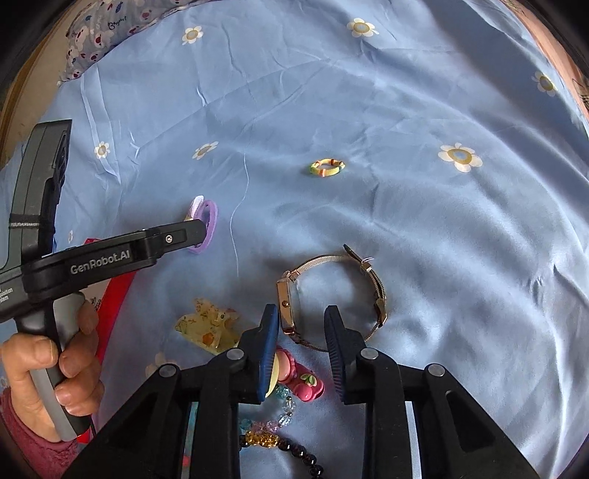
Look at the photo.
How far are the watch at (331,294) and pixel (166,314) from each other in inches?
5.6in
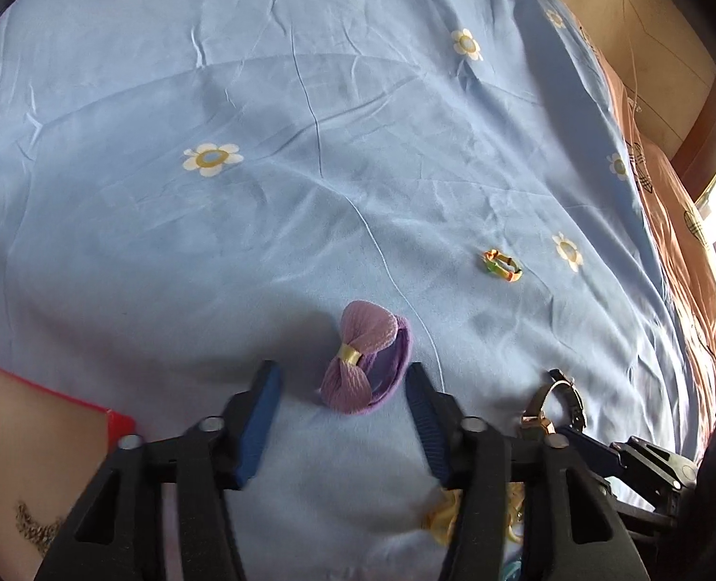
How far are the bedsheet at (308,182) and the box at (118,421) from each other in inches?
7.0in
